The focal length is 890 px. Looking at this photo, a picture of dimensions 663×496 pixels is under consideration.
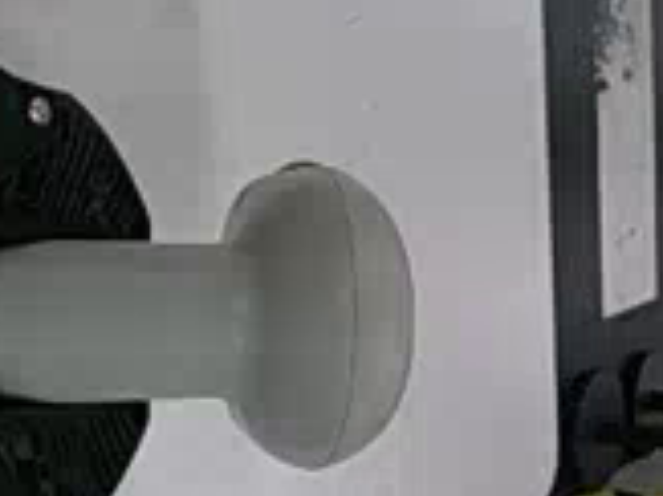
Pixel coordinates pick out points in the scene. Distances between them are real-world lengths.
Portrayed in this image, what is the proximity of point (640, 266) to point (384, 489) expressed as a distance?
2338mm

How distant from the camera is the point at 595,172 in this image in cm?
235.0

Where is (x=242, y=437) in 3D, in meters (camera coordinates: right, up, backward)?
(-0.036, -0.078, -0.365)

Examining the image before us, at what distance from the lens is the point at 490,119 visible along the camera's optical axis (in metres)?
0.505

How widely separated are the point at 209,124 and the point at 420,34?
151mm

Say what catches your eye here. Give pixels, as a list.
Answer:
- scanner (311, 319)

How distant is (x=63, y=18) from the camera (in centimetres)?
31.0

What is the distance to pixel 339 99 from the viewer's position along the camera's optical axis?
410mm

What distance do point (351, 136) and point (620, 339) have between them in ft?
7.420

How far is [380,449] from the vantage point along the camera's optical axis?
1.409 feet

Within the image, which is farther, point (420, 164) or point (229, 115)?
point (420, 164)

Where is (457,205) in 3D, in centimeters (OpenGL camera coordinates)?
(6.9, 2.3, -48.0)

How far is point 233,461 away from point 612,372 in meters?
2.163

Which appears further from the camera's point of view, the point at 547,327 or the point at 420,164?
the point at 547,327

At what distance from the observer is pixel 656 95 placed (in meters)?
2.663

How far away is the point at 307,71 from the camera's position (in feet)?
1.297

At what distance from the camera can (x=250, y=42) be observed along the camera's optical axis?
37.1 centimetres

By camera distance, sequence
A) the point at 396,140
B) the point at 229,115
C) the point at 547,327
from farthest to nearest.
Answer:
the point at 547,327, the point at 396,140, the point at 229,115
